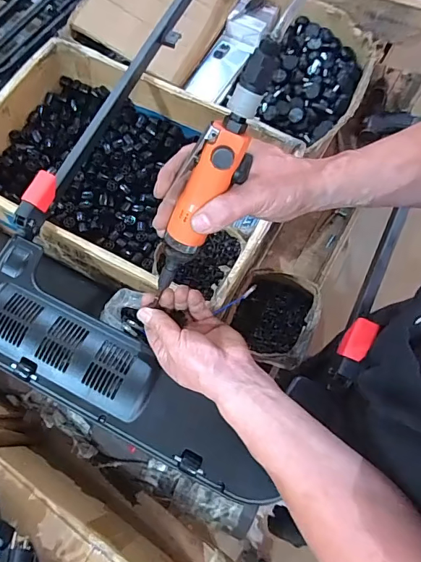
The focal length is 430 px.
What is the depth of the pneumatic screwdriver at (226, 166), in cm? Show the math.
Opposite edges: (271, 35), (157, 298)
Real span parallel to the image plane ≈ 26.9 cm
Span in pixels = √((271 - 157)² + (298 - 35)²) = 287 px
Distance = focal length · real span / span in pixels = 430 · 26.9 / 287 = 40.3 cm
